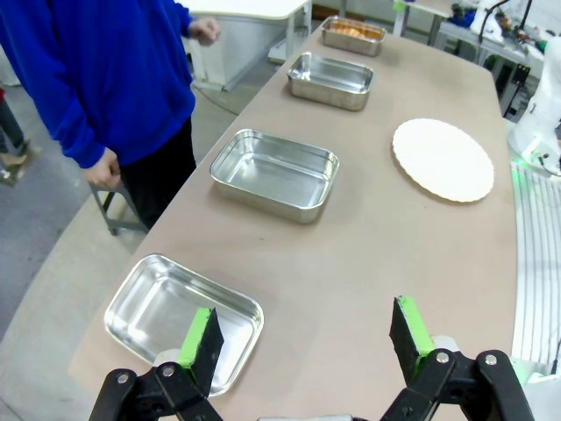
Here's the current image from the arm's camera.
What distance is the spot at pixel [429, 280] from the camera at? Tell me briefly.

436 millimeters or so.

Tell me how far into the scene the spot at pixel [493, 274] sits, measured from the camera. Tell me briefly.

Around 437 millimeters.

Please compare the spot at pixel [270, 399] and the spot at pixel [283, 176] and say which is nearer to the camera. Answer in a sentence.

That's the spot at pixel [270, 399].

